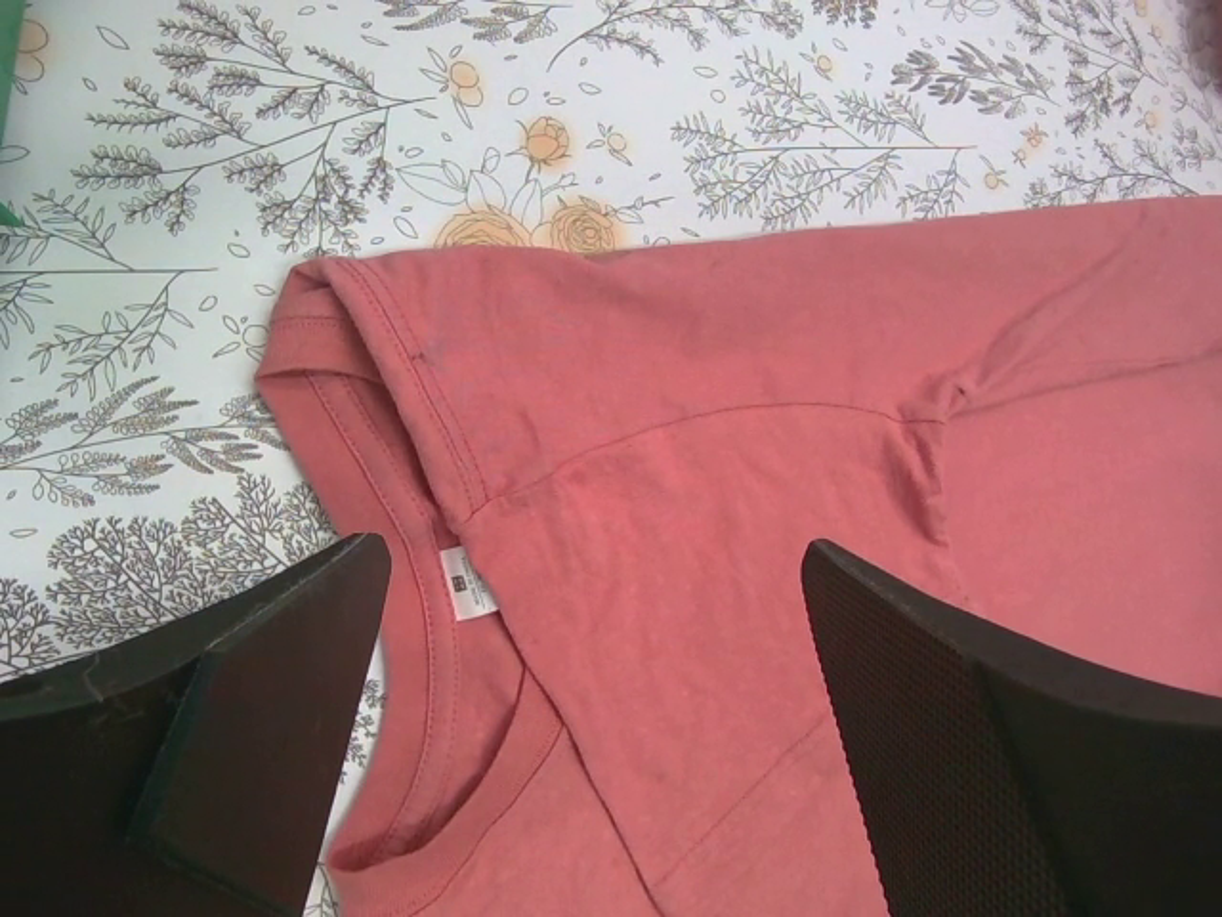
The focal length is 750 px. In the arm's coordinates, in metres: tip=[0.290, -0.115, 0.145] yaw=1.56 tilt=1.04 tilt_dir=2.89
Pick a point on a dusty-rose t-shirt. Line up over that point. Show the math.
Dusty-rose t-shirt: at (978, 400)
Where the gripper would land: (466, 552)
Gap right in the picture ~ 0.240 m
Gap up in the picture ~ 0.072 m
Picture right, in the arm's axes = (cos(yaw), sin(yaw)) = (cos(1.56), sin(1.56)) = (0.011, 1.000)
Picture up, in the arm's axes = (-sin(yaw), cos(yaw)) = (-1.000, 0.011)
Move = gap right * picture right + gap up * picture up = 0.240 * (0.011, 1.000) + 0.072 * (-1.000, 0.011) = (-0.069, 0.241) m
New position = tip + move = (0.290, -0.115) + (-0.069, 0.241) = (0.221, 0.126) m
Distance to move = sqrt((-0.069)**2 + 0.241**2) = 0.251 m
Lined up to begin with (within 0.02 m)? 0.251 >= 0.02, so no
